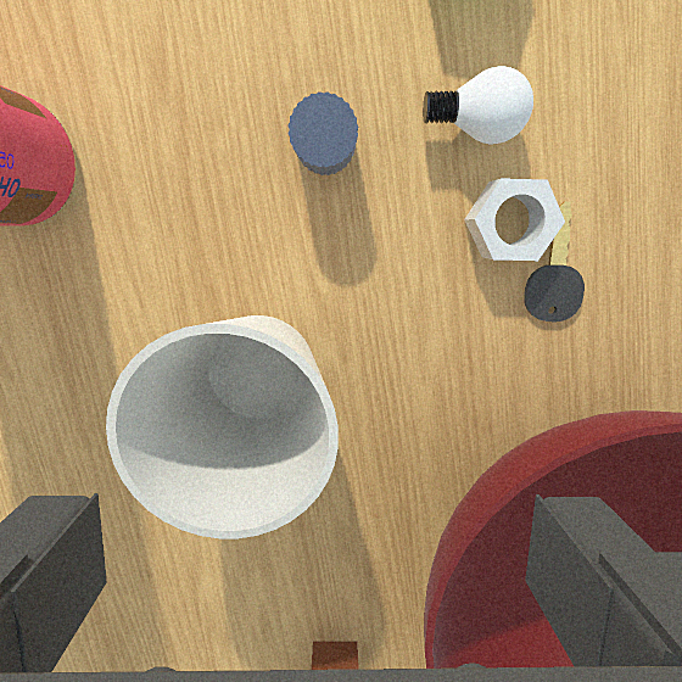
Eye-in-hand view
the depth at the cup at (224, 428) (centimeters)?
21.7 centimeters.
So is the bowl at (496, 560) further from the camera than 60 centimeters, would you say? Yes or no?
No.
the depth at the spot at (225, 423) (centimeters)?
It's 22.1 centimeters away.
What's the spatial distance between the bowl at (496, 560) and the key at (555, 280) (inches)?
Estimated: 5.6 inches.
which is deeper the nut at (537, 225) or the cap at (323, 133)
The more distant is the nut.
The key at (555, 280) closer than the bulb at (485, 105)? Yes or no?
No.
